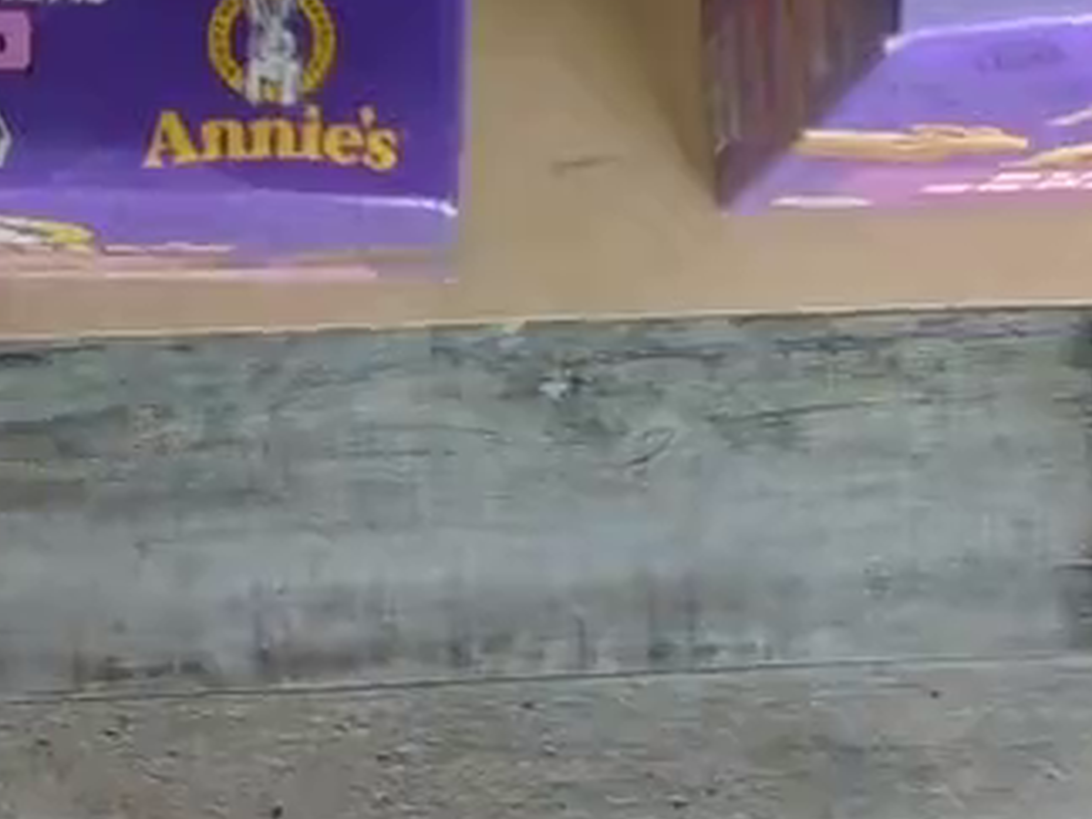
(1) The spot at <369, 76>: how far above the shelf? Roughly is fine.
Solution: Approx. 0.20 m.
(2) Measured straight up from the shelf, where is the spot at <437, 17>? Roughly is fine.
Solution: Approx. 0.20 m.
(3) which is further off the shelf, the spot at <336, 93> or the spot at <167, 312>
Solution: The spot at <336, 93>.
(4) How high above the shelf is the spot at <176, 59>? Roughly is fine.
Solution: Approx. 0.20 m.
